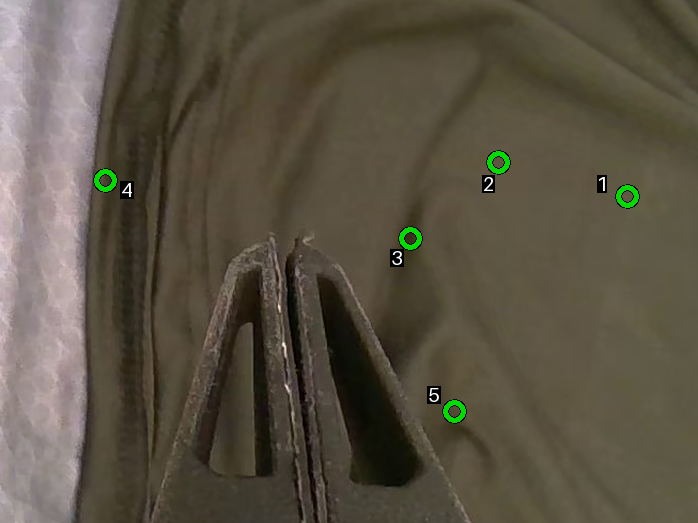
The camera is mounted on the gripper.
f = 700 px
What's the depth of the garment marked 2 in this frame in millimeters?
About 248 mm.
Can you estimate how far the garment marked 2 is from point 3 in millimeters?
About 43 mm.
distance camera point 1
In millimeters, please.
About 278 mm.
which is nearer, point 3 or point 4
Point 4.
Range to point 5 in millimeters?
About 240 mm.
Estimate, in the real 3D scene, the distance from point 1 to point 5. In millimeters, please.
About 106 mm.
